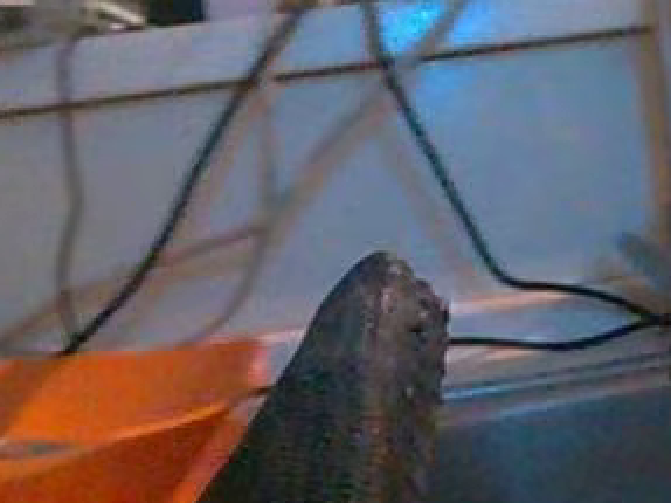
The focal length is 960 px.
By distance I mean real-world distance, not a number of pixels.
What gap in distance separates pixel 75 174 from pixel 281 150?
0.121m

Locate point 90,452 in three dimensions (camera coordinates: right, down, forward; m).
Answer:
(-0.091, 0.076, 0.379)

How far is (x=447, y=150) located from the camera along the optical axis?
0.574 meters

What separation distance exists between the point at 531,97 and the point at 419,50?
0.073 metres

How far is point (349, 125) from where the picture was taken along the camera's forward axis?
22.59 inches

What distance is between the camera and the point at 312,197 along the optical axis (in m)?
0.583

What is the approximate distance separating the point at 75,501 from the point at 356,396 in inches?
12.91

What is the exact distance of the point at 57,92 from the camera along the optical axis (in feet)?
1.890

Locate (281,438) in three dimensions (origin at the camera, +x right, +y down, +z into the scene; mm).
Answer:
(-4, 14, 73)

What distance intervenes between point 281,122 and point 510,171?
14.0 cm

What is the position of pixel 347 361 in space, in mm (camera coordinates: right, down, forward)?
(1, 9, 79)

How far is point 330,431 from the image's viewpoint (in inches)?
2.84

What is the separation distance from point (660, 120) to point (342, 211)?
202mm

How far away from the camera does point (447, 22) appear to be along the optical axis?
55.5 centimetres

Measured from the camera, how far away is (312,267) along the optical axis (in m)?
0.590

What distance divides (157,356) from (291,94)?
0.171 m

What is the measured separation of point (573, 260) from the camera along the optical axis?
0.580 meters

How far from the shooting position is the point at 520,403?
0.471 metres
